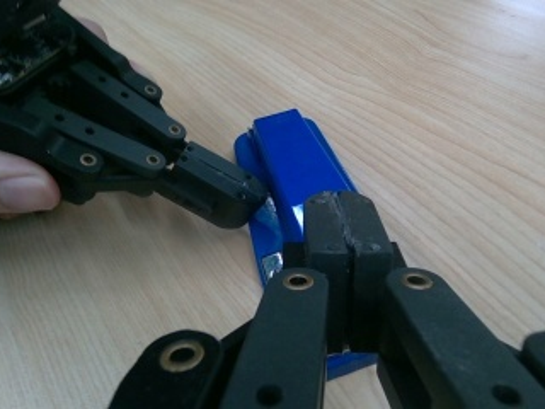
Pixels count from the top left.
> distance from camera to the spot at 443,172?
approximately 0.184 m
> Tell me the distance from the viewpoint to the spot at 87,123.
approximately 0.138 m
> What distance is the spot at 515,75 from the camera at?
approximately 0.221 m
> how far is the spot at 375,123 from the spot at 443,172 in real life
approximately 0.052 m
> Ranking the spot at 375,123 and the spot at 513,280 by distance from the camera, which comes out farther?
the spot at 375,123
> Depth reading at the spot at 522,104?
approximately 0.204 m
